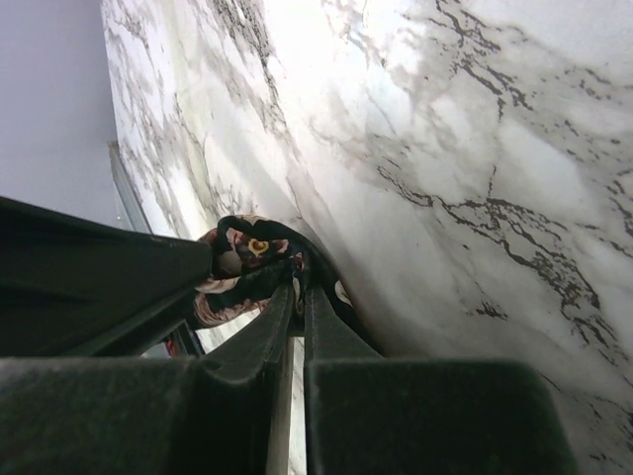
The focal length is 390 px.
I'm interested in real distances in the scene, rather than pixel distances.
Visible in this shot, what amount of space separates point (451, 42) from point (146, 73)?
29.1 cm

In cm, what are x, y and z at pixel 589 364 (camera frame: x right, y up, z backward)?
(5.3, -2.4, -7.5)

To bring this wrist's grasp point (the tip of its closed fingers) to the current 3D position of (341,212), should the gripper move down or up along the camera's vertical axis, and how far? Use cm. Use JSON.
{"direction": "up", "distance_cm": 2.9}

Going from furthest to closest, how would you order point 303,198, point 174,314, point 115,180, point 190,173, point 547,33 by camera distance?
point 115,180 > point 190,173 > point 303,198 > point 174,314 > point 547,33

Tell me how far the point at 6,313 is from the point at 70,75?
504 millimetres

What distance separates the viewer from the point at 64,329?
0.342ft

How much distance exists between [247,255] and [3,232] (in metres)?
0.075

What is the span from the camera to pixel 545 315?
0.264 feet

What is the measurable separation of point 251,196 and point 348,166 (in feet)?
0.263

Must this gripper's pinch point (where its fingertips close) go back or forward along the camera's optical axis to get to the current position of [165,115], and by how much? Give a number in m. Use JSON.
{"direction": "forward", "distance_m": 0.137}

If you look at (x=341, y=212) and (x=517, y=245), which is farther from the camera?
(x=341, y=212)

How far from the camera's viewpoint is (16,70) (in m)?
0.457

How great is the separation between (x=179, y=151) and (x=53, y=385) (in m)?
0.269

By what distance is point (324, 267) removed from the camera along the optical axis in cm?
14.2

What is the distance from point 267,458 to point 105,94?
58.4 centimetres

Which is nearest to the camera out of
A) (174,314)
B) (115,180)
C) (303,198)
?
(174,314)

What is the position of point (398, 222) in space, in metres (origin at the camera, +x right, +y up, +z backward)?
(0.022, 0.005, -0.110)

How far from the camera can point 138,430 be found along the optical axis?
0.102 ft

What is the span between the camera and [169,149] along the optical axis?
30.2 centimetres

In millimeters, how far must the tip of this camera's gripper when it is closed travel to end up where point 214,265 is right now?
36

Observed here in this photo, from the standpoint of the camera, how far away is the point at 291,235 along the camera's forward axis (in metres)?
0.149

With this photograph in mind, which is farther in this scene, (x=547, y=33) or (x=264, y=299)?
(x=264, y=299)

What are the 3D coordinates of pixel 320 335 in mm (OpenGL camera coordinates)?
(0, -23, -93)

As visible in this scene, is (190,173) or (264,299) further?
(190,173)

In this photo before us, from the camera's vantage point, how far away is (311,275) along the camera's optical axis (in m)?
0.141

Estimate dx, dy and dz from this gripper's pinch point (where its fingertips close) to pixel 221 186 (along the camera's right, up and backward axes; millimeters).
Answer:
(-51, 50, -75)

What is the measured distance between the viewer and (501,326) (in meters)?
0.090
